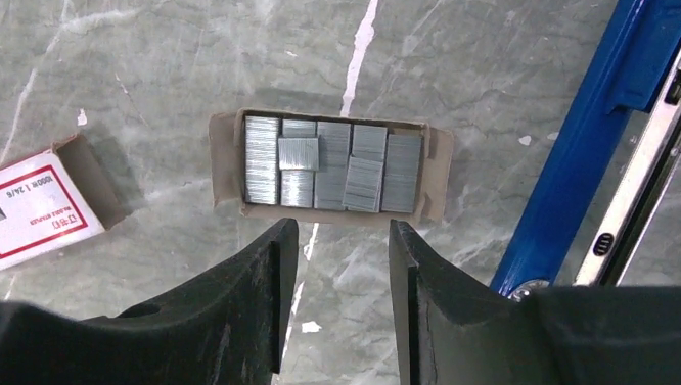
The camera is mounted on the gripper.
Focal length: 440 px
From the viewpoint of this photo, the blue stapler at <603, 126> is 6 inches away.
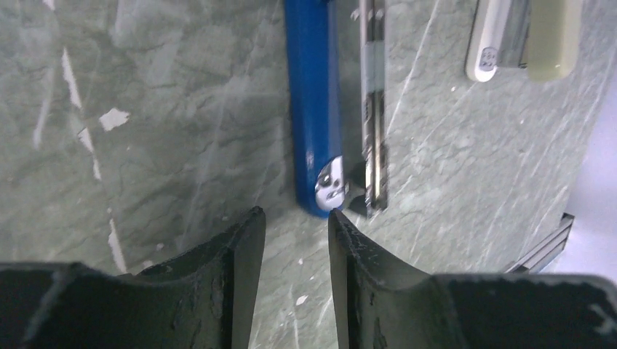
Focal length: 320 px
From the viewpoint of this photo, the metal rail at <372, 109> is 5 inches away.
